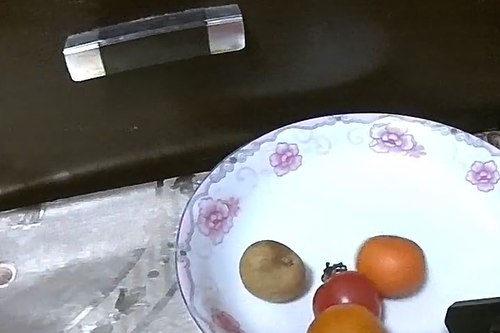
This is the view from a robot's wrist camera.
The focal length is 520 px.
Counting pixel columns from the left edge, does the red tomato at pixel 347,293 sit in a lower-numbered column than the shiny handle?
No.
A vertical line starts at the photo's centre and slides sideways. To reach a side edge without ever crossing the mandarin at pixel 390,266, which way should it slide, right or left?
Left.
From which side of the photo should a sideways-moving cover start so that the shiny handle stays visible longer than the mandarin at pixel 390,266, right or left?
Right.
